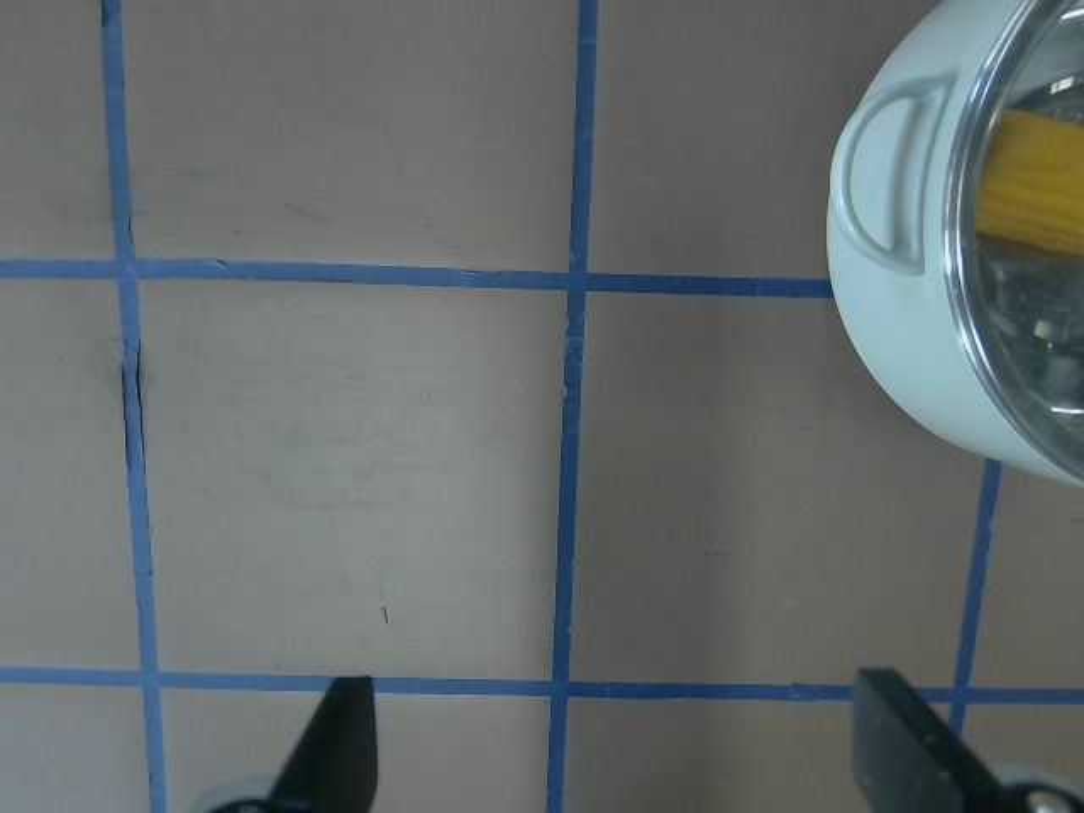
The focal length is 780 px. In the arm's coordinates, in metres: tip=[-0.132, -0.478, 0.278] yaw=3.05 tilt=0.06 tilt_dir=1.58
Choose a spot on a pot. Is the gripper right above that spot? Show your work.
Pot: at (966, 322)
Going straight down, the gripper lands at: (565, 427)
Offset right in the picture ≈ 0.147 m
Offset up in the picture ≈ 0.066 m
Picture right, in the arm's axes = (cos(yaw), sin(yaw)) = (cos(3.05), sin(3.05)) = (-0.996, 0.091)
Picture up, in the arm's axes = (-sin(yaw), cos(yaw)) = (-0.091, -0.996)
Move = offset right × picture right + offset up × picture up = 0.147 × (-0.996, 0.091) + 0.066 × (-0.091, -0.996) = (-0.152, -0.052) m
New position = tip + move = (-0.132, -0.478) + (-0.152, -0.052) = (-0.284, -0.530) m
Length of the move = √((-0.152)² + (-0.052)²) = 0.161 m
Lined up (within 0.02 m)? 0.161 ≥ 0.02, so no
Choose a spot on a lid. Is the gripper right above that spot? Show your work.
Lid: at (1013, 212)
Going straight down, the gripper lands at: (565, 427)
Offset right in the picture ≈ 0.190 m
Offset up in the picture ≈ 0.110 m
Picture right, in the arm's axes = (cos(yaw), sin(yaw)) = (cos(3.05), sin(3.05)) = (-0.996, 0.091)
Picture up, in the arm's axes = (-sin(yaw), cos(yaw)) = (-0.091, -0.996)
Move = offset right × picture right + offset up × picture up = 0.190 × (-0.996, 0.091) + 0.110 × (-0.091, -0.996) = (-0.199, -0.092) m
New position = tip + move = (-0.132, -0.478) + (-0.199, -0.092) = (-0.331, -0.570) m
Length of the move = √((-0.199)² + (-0.092)²) = 0.219 m
Lined up (within 0.02 m)? 0.219 ≥ 0.02, so no
